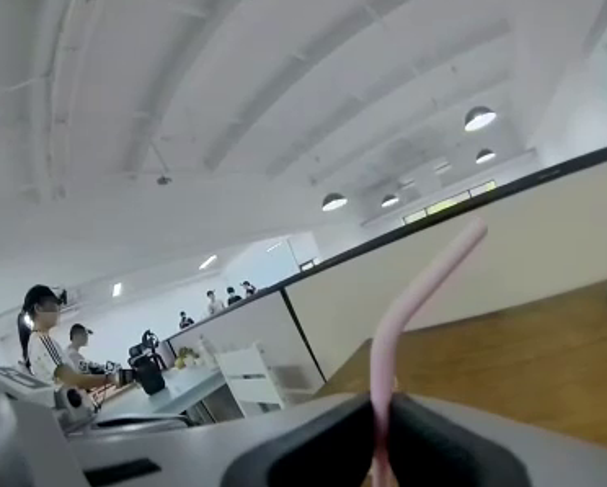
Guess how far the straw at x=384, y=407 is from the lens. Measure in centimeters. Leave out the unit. 8.5
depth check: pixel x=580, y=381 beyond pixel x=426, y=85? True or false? False
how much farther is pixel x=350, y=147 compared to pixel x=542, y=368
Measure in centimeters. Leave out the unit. 475.5
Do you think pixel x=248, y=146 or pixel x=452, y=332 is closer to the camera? pixel x=452, y=332
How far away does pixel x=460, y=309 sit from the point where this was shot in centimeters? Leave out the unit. 51.5
